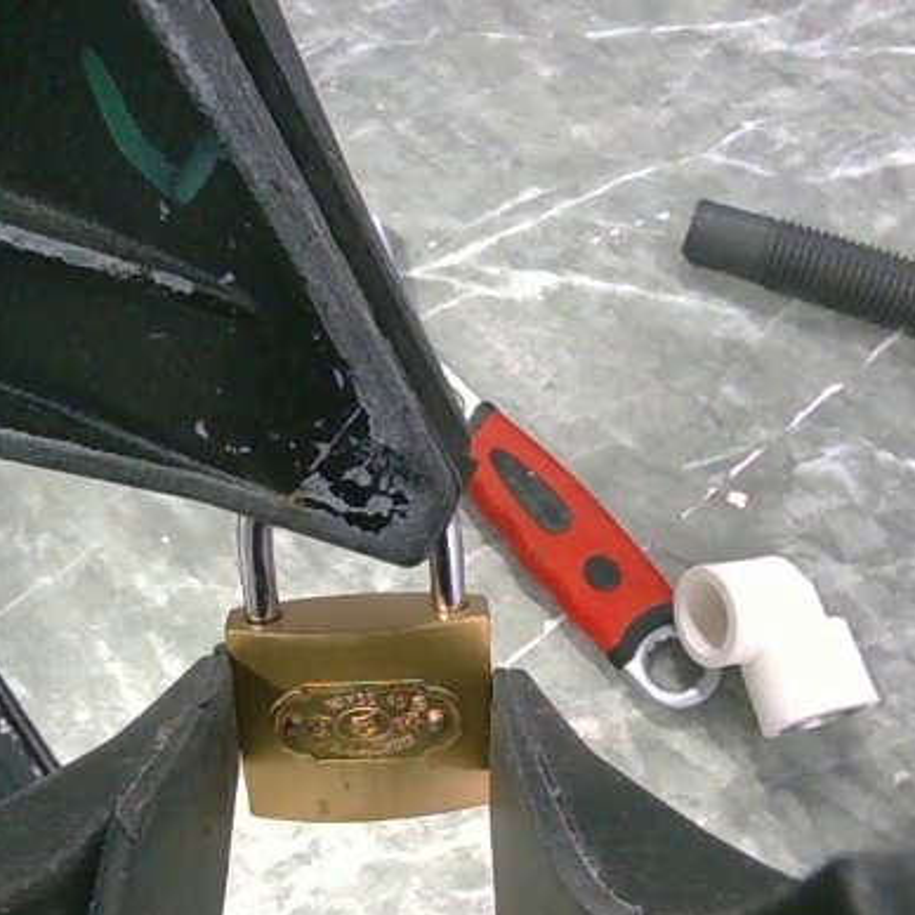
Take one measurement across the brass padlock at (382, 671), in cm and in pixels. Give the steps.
True size ≈ 3.6 cm
Edges: (234, 670), (491, 673)
Apparent size = √((491 - 234)² + (673 - 670)²) = 257 px
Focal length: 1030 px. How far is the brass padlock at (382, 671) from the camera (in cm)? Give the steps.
Distance from the camera = focal length · true size / apparent size = 1030 · 3.6 / 257 = 14.4 cm
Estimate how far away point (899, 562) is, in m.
0.36
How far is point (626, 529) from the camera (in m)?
0.38
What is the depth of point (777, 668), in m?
0.32
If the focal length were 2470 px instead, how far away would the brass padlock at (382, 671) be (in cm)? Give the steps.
Distance from the camera = focal length · true size / apparent size = 2470 · 3.6 / 257 = 34.6 cm
